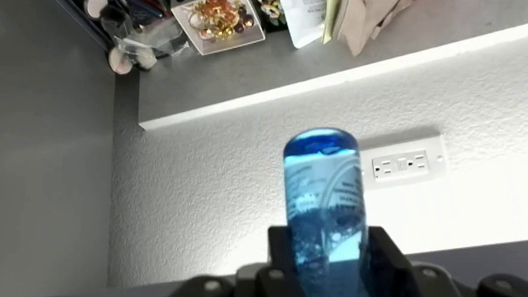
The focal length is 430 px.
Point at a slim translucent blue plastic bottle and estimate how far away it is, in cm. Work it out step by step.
Position in the image: (325, 188)
Endpoints: (291, 246), (368, 236)
Size in the image = sqrt((368 - 291)**2 + (246 - 236)**2) = 78 px
Actual size ~ 2.7 cm
Distance = focal length * actual size / size in the image = 430 * 2.7 / 78 = 14.9 cm
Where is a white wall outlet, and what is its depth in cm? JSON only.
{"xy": [401, 167], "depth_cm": 56.5}
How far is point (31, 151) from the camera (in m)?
0.527
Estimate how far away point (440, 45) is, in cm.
57.1
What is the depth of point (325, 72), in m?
0.620
